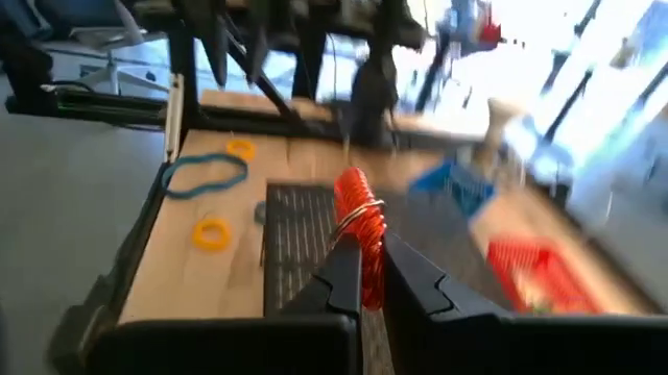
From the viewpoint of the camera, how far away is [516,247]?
0.506 meters

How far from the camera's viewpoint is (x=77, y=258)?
4.292 ft

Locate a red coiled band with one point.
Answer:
[359,225]

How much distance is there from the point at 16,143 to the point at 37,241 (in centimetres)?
75.2

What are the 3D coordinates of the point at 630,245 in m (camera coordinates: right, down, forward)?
(1.781, 0.360, 2.064)

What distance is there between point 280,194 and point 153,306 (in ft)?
0.625

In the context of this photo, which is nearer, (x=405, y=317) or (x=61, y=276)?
(x=405, y=317)

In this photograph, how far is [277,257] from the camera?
0.289 metres

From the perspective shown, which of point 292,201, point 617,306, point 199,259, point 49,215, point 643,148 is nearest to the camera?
point 292,201

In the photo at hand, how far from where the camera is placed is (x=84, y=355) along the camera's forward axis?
0.928ft

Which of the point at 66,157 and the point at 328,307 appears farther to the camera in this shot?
the point at 66,157

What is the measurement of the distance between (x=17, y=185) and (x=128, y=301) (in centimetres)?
168.7

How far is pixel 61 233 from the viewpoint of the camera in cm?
137.6

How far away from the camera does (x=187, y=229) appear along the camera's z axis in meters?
0.462

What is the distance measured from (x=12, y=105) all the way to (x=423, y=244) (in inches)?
28.05

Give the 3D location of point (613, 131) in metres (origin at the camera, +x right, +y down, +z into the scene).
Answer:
(2.756, -0.560, 3.401)

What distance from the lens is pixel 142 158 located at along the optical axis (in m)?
1.831

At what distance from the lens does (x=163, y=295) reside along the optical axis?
383 mm
